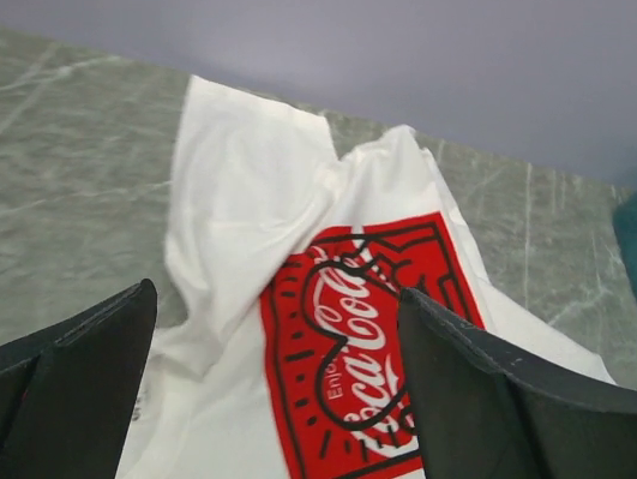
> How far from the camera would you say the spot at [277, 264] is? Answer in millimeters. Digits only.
489
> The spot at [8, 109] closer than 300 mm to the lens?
nope
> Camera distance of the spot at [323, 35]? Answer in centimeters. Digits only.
53.5
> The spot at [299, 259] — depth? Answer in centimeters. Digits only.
49.1
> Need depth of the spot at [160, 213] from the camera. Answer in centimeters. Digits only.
47.3
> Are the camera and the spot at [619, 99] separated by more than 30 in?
nope
